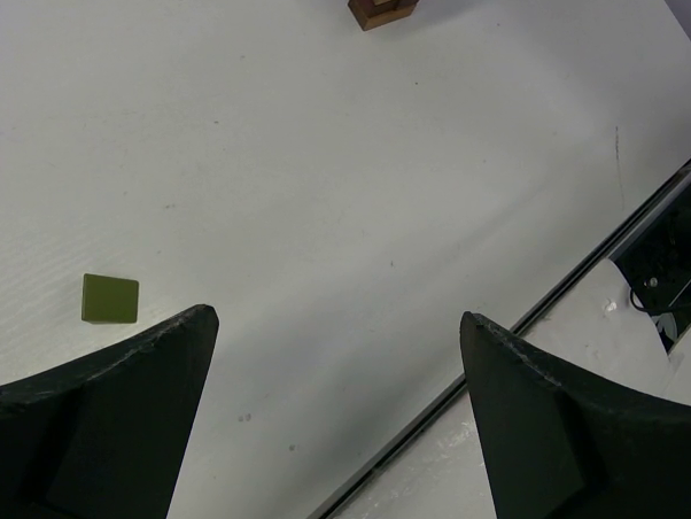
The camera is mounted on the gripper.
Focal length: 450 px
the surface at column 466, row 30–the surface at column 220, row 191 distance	30.6 centimeters.
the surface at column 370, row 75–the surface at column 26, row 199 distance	28.7 centimeters.
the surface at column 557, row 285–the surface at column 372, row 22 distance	30.1 centimeters.
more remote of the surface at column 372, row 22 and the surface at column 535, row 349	The surface at column 372, row 22.
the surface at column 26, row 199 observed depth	30.0 centimeters.
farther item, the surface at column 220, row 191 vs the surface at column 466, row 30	The surface at column 466, row 30.
